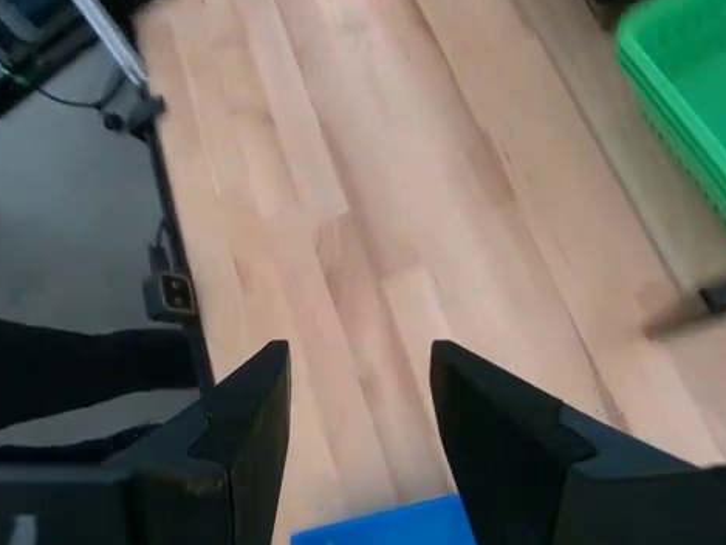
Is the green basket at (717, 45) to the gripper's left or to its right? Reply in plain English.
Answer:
Looks like right.
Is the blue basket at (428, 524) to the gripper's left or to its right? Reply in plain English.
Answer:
Looks like right.
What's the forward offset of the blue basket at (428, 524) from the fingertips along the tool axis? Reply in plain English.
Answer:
21.2 cm in the pointing direction.
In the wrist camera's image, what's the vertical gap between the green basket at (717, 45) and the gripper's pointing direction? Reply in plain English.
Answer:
Roughly 7.4 cm up.
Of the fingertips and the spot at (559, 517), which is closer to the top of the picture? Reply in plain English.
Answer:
The fingertips are closer to the top edge than the spot at (559, 517).
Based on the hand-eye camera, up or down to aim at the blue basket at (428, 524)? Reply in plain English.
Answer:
It has to go down to point at the blue basket at (428, 524).
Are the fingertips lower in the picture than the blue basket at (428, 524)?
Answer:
No.
